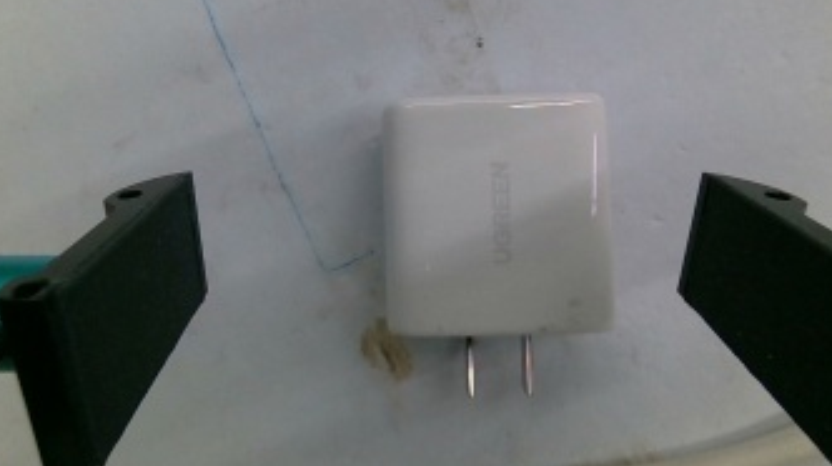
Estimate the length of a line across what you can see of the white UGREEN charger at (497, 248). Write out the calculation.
True span ≈ 4.7 cm
Edges: (494, 96), (500, 334)
Apparent span = √((500 - 494)² + (334 - 96)²) = 238 px
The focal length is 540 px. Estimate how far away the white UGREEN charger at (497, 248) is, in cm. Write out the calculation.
Depth = focal length × true span / apparent span = 540 × 4.7 / 238 = 10.7 cm
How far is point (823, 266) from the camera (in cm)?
7.1
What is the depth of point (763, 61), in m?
0.13
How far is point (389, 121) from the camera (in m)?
0.11
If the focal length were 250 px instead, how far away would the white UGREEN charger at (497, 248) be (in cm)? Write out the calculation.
Depth = focal length × true span / apparent span = 250 × 4.7 / 238 = 4.9 cm
